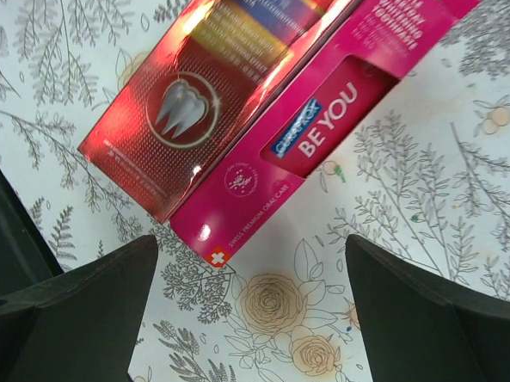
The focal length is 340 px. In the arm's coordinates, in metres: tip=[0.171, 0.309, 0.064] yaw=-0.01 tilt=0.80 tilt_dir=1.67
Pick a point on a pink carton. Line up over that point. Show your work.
Pink carton: pixel (396, 25)
Spot straight below the gripper: (253, 236)
Gap right in the picture ~ 0.062 m
Gap up in the picture ~ 0.095 m
Picture right, in the arm's axes = (cos(yaw), sin(yaw)) = (cos(-0.01), sin(-0.01)) = (1.000, -0.010)
Picture up, in the arm's axes = (-sin(yaw), cos(yaw)) = (0.010, 1.000)
Move = gap right * picture right + gap up * picture up = 0.062 * (1.000, -0.010) + 0.095 * (0.010, 1.000) = (0.063, 0.094) m
Target = tip + move = (0.171, 0.309) + (0.063, 0.094) = (0.234, 0.403) m
Distance to move = sqrt(0.063**2 + 0.094**2) = 0.113 m
Lined up to begin with (within 0.02 m)? 0.113 >= 0.02, so no
